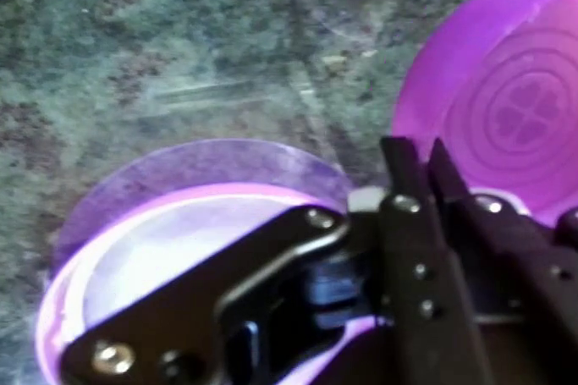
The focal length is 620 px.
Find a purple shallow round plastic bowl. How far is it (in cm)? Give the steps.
Position in the image: (202, 189)
Endpoints: (37, 315), (293, 148)
Size in the image = sqrt((293 - 37)^2 + (315 - 148)^2) = 306 px
Real size: about 14.3 cm
Depth = focal length * real size / size in the image = 620 * 14.3 / 306 = 29.0 cm
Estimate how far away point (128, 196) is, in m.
0.29
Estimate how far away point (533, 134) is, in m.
0.20
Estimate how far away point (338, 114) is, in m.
0.29
